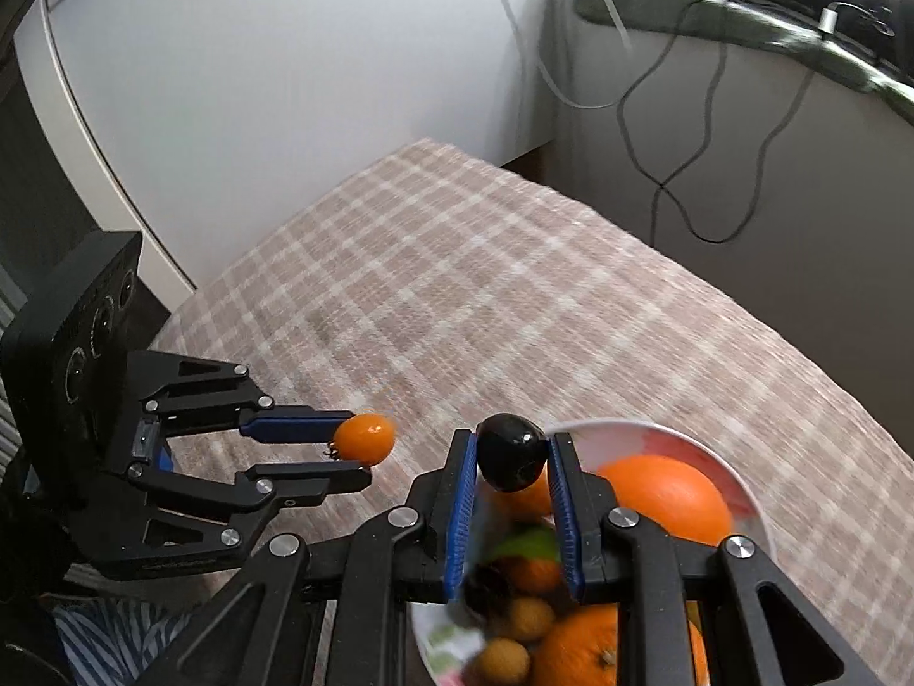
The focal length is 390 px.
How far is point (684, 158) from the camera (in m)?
0.462
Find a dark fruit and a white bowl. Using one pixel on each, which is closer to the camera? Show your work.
Dark fruit: at (509, 443), depth ≈ 11.8 cm
White bowl: at (449, 640), depth ≈ 14.1 cm
Comparison: 11.8 < 14.1
Answer: dark fruit
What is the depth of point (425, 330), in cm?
27.3
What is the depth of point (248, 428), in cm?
14.8
